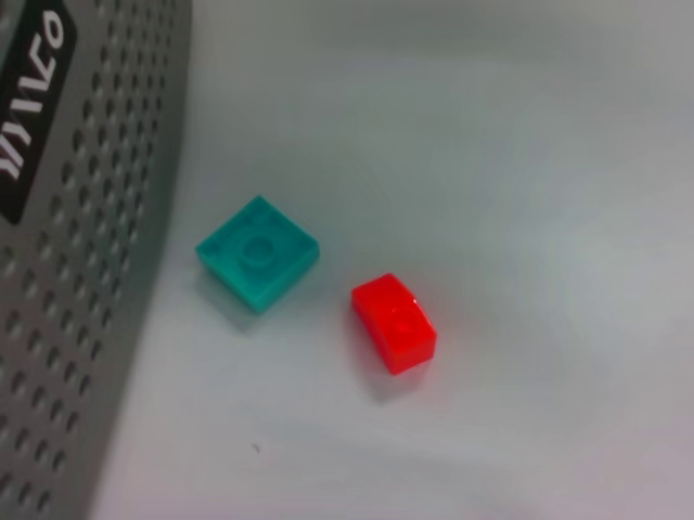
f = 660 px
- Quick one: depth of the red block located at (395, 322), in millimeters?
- 209 mm
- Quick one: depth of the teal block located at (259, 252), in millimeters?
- 234 mm
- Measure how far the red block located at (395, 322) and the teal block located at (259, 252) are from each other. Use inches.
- 2.2 in
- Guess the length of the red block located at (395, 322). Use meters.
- 0.032 m
